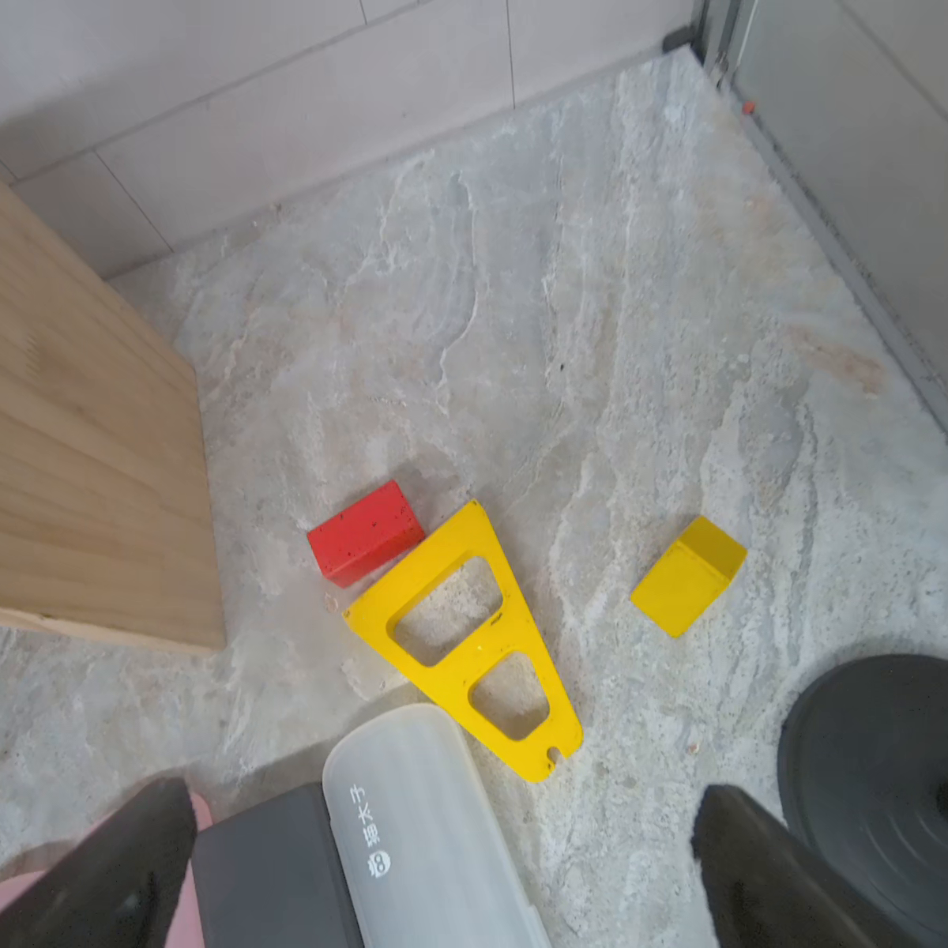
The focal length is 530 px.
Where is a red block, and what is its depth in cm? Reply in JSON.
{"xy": [377, 528], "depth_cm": 29.3}
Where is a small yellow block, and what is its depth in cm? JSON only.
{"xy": [697, 564], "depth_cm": 25.5}
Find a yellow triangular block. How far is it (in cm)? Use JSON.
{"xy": [460, 541], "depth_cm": 29.7}
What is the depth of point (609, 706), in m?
0.269
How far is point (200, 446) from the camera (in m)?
0.365
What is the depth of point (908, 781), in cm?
22.1
